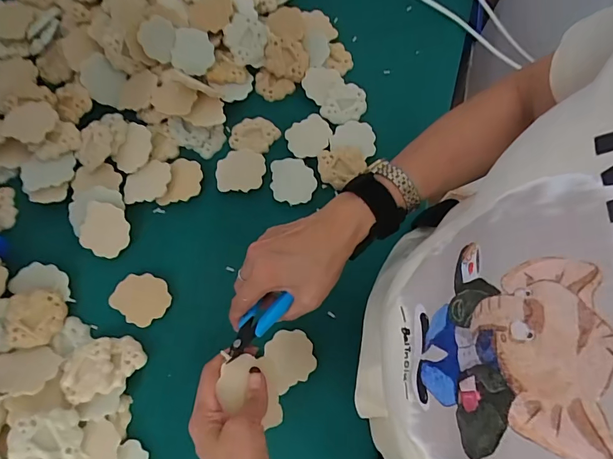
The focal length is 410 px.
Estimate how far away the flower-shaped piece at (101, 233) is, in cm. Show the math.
Edge pixels: (105, 202), (105, 258)
Actual span: about 6.8 cm
Apparent span = 258 - 202 = 56 px
Depth = focal length * actual span / apparent span = 410 * 6.8 / 56 = 49.8 cm
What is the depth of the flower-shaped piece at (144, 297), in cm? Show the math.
Edge pixels: (164, 280), (125, 321)
Actual span: about 6.6 cm
Apparent span = sqrt((164 - 125)^2 + (321 - 280)^2) = 57 px
Depth = focal length * actual span / apparent span = 410 * 6.6 / 57 = 47.5 cm
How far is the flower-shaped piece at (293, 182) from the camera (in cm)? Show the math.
Edge pixels: (290, 157), (290, 206)
Actual span: about 6.2 cm
Apparent span = 206 - 157 = 49 px
Depth = focal length * actual span / apparent span = 410 * 6.2 / 49 = 51.9 cm
